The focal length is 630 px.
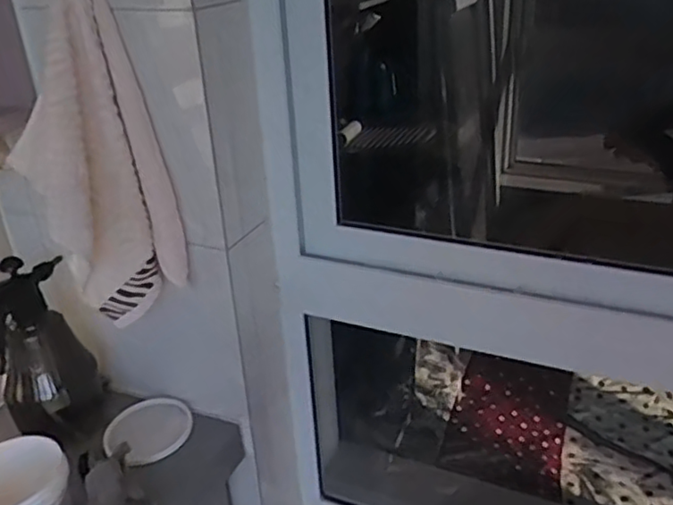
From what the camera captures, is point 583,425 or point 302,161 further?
point 583,425

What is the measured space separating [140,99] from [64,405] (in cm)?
48.6

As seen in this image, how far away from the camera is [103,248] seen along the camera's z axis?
0.831m

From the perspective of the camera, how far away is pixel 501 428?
4.792 ft

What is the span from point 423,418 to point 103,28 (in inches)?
44.27

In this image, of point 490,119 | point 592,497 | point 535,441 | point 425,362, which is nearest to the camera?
point 592,497

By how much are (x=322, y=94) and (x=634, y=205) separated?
2.070 metres

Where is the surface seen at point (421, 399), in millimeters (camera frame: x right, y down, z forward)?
(210, 360, 1570)

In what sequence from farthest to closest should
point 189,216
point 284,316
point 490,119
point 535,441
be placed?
point 490,119 > point 535,441 > point 284,316 > point 189,216

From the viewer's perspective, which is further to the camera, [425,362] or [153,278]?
[425,362]

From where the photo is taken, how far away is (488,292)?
866mm

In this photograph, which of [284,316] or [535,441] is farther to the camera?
[535,441]

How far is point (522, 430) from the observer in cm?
145.8

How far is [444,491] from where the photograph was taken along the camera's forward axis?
1.199 m

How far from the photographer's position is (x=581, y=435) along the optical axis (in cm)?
144.7

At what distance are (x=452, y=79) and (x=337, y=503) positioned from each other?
140.0 centimetres

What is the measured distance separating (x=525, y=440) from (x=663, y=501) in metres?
0.291

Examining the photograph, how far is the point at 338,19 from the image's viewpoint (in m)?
2.332

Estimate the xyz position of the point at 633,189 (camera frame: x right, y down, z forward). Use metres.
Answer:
(1.280, -0.270, 2.682)

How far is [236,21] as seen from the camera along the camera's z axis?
2.542 ft

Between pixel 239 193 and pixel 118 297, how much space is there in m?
0.212

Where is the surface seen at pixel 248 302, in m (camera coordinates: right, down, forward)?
(-0.124, 0.070, 0.893)

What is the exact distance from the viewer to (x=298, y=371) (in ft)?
3.447
